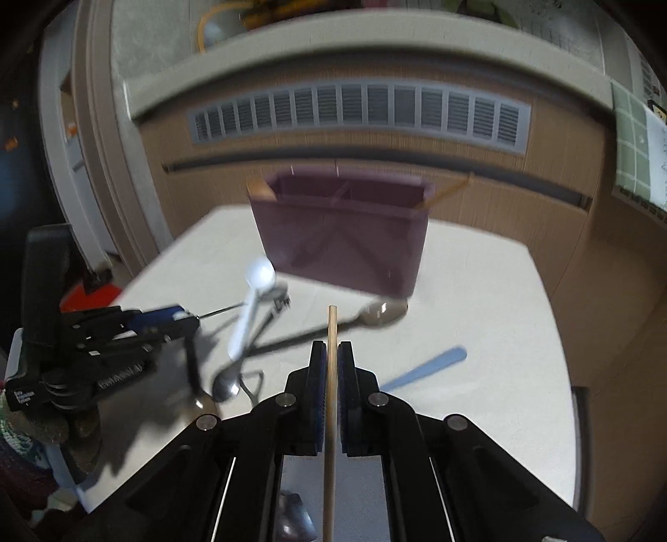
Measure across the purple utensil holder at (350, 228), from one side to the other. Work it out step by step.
True size ≈ 12.9 cm
Edge pixels: (325, 282), (347, 170)
Size in the image = √((347 - 325)² + (282 - 170)²) = 114 px
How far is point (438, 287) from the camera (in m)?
0.274
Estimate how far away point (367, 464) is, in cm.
14.6
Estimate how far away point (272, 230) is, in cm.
26.6
